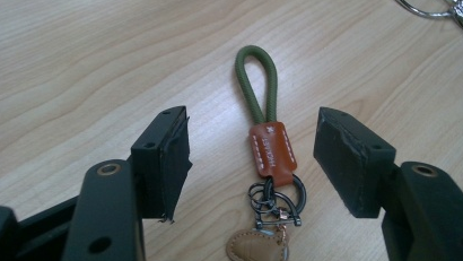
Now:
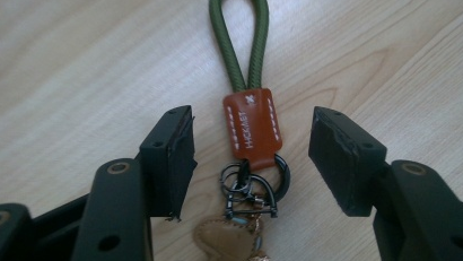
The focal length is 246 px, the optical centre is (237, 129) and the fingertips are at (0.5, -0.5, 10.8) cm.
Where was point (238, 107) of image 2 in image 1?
[262, 134]
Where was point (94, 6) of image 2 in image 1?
[148, 64]
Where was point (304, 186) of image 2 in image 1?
[317, 204]
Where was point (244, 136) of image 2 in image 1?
[267, 157]
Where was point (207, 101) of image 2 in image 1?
[234, 133]
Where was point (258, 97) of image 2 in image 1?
[276, 128]
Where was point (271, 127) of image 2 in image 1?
[287, 151]
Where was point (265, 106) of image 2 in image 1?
[282, 136]
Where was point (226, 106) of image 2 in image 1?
[251, 135]
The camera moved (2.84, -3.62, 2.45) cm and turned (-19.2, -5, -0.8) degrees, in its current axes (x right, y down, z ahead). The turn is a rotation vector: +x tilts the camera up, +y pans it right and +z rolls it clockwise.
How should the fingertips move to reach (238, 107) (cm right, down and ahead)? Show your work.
In image 1: (262, 134)
Lens distortion: small
With the camera's turn undone = (262, 134) rotated by (19.2, 5, 0.8) degrees = (287, 49)
Disparity in y = 49 − 107 = -58 px
Pixels from centre = 49 − 129 = -80 px
Depth = (focal length × move down − pixels from centre × move ahead) ÷ disparity = (246 × (-3.62) − (-80) × 2.45) ÷ (-58) = (-890.52 − (-196)) ÷ (-58) = -694.52 ÷ (-58) = 12.0 cm
Right of the camera = (x − centre x) × depth ÷ focal length = (238 − 237) × 12.0 ÷ 246 = 0.0 cm
Down from the camera = (y − centre y) × depth ÷ focal length = (107 − 129) × 12.0 ÷ 246 = -1.1 cm
From the fingertips = (right, down, depth) − fingertips = (0.0, -1.1, 12.0) − (0.5, -0.5, 10.8) = (-0.5, -0.6, 1.2) cm
Between the fingers? maybe
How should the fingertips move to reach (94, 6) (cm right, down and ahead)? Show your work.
In image 1: (148, 64)
Lens distortion: small
With the camera's turn undone = (148, 64) rotated by (19.2, 5, 0.8) degrees = (161, -35)
Disparity in x = 161 − 94 = 67 px
Pixels from centre = 161 − 237 = -76 px
Depth = (focal length × move right − pixels from centre × move ahead) ÷ disparity = (246 × 2.84 − (-76) × 2.45) ÷ 67 = (698.64 − (-186.2)) ÷ 67 = 884.84 ÷ 67 = 13.2 cm
Right of the camera ≈ -7.8 cm
Down from the camera ≈ -6.7 cm
From the fingertips = (right, down, depth) − fingertips = (-7.8, -6.7, 13.2) − (0.5, -0.5, 10.8) = (-8.3, -6.2, 2.4) cm
Between the fingers? no
